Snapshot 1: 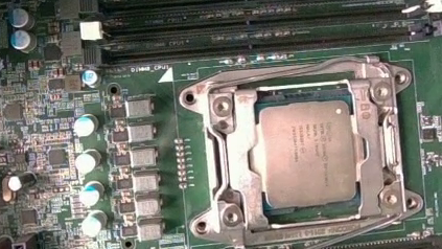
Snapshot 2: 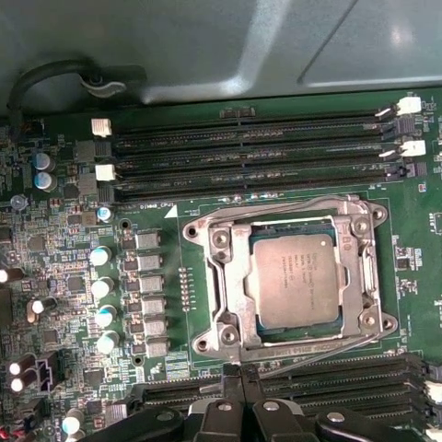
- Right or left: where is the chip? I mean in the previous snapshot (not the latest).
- right
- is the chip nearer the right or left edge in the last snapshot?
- right
